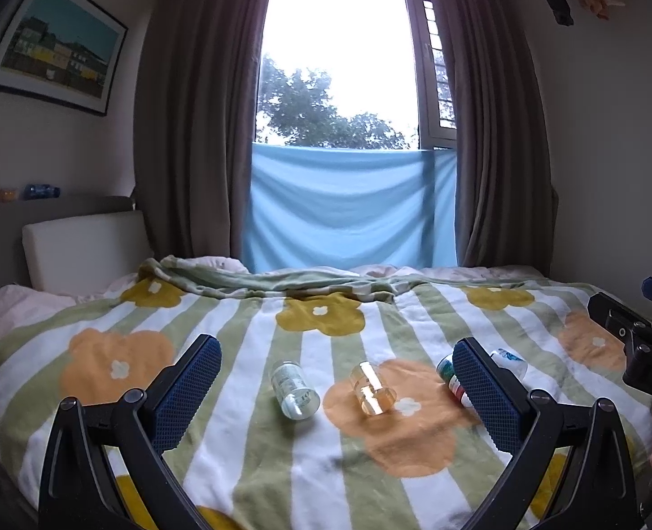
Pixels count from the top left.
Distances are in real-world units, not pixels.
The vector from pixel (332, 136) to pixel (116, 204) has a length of 1082 millimetres.
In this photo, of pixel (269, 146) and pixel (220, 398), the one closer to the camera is pixel (220, 398).
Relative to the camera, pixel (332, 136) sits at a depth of 1285 millimetres.
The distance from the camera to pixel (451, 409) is 375 millimetres.
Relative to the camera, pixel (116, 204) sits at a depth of 939 millimetres.
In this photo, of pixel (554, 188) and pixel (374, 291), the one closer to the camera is pixel (374, 291).
